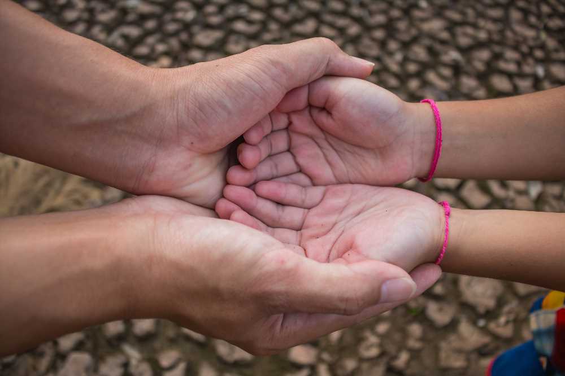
Depth of the pink bracelet at pixel 437,140 from the viewer? Measure in mm. Just the number.
Answer: 465
What does the pink bracelet at pixel 437,140 measure lengthwise? Measure in mm. Just the number.
Answer: 48
